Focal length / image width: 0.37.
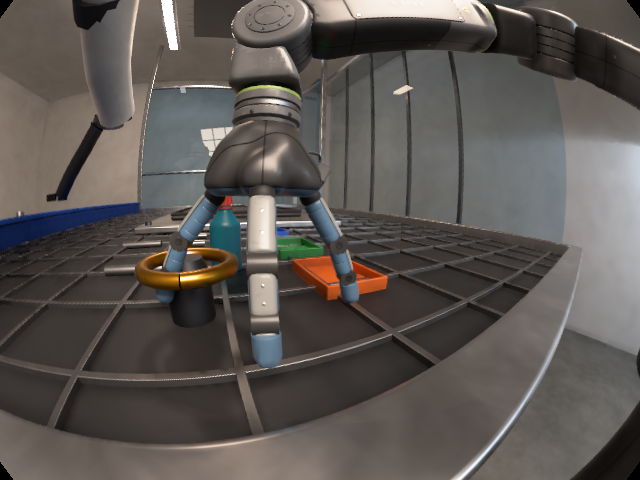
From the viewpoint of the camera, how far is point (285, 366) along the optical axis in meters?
0.156

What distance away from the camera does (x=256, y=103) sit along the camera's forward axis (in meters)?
0.154

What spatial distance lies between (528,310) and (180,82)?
5.268 metres

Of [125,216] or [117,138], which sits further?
[117,138]

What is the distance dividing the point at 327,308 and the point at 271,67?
0.834 feet

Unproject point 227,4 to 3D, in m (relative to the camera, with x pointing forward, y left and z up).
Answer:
(1.318, 0.898, 2.286)

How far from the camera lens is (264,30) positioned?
0.438ft

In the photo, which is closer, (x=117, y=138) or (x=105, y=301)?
(x=105, y=301)

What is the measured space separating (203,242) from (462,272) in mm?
610

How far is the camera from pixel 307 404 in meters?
0.127

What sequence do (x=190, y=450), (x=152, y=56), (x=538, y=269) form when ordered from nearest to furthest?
(x=190, y=450) → (x=538, y=269) → (x=152, y=56)

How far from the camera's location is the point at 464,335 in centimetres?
19.7

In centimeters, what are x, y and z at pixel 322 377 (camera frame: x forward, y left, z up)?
(15.4, -0.2, -10.2)

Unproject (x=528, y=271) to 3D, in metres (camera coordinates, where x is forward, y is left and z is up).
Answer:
(0.365, -0.453, -0.068)

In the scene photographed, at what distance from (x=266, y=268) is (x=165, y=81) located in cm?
522.2

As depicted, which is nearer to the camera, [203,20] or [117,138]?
[203,20]

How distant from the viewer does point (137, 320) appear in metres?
0.195

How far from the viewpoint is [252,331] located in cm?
12.1

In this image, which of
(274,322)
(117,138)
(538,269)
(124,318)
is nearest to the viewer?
(274,322)

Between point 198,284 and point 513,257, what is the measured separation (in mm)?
722

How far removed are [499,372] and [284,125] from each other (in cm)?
21.7

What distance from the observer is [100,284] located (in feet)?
0.855

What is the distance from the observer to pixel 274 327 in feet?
0.407
